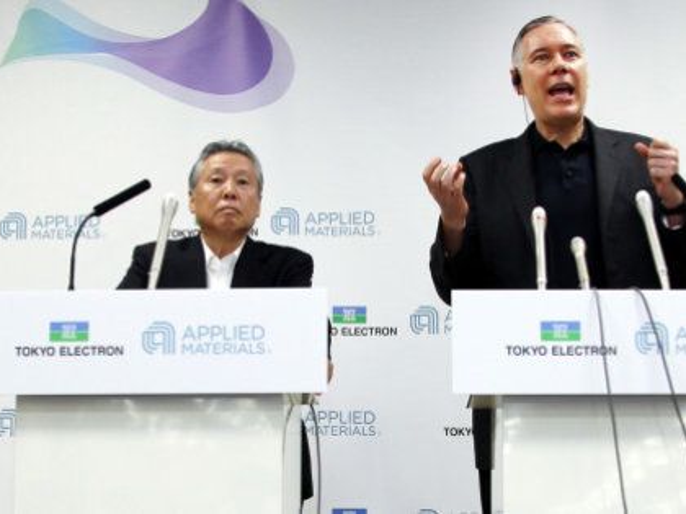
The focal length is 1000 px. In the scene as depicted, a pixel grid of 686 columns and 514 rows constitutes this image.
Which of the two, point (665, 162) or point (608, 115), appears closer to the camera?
point (665, 162)

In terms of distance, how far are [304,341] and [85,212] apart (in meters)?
2.35

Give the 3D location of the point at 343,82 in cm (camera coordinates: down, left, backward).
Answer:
(-71, 0, -406)

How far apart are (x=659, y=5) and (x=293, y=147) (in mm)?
1593

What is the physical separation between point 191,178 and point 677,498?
1.91 metres

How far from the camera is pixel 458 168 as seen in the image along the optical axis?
2.36m

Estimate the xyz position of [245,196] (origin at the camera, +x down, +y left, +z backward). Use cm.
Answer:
(-19, 31, -318)

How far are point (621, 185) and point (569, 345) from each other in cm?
98

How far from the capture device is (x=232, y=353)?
78.5 inches

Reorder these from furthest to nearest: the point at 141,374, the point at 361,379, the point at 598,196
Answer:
the point at 361,379, the point at 598,196, the point at 141,374

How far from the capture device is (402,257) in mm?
3911

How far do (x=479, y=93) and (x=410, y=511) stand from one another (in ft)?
5.46

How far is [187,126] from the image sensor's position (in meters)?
4.10

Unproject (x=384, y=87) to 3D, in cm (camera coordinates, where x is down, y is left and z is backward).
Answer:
(-69, -17, -404)

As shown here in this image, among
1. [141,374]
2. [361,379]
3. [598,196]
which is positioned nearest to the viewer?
[141,374]

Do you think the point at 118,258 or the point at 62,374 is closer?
the point at 62,374

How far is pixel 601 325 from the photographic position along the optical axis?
1915mm

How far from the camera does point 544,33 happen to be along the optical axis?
2.89 meters

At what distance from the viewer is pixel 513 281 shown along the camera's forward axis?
272cm

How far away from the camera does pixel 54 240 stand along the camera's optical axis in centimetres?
407

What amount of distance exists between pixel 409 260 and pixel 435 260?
124cm

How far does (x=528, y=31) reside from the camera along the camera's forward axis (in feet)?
9.71

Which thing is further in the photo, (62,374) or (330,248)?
(330,248)
